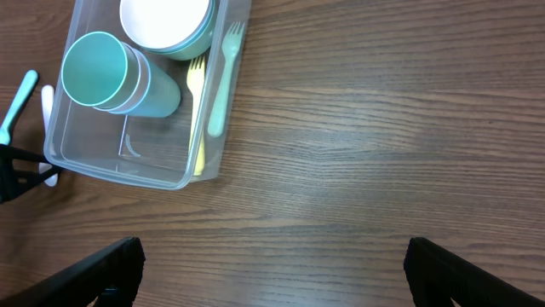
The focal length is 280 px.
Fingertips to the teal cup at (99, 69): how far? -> 12.3 in
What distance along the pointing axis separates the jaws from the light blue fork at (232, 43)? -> 10.4 in
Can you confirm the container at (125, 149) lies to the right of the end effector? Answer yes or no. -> no
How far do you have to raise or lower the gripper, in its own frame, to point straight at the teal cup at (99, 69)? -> 1.1 in up
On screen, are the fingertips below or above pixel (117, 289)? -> above
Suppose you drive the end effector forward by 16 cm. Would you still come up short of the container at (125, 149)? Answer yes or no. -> yes
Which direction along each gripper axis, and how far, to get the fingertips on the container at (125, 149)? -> 8.3 in to the left; 3.6 in down; 11.4 in forward
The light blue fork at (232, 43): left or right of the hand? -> left
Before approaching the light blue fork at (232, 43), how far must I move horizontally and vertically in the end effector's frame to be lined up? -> 1.8 in to the left; 2.1 in up
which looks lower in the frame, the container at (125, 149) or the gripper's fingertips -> the gripper's fingertips
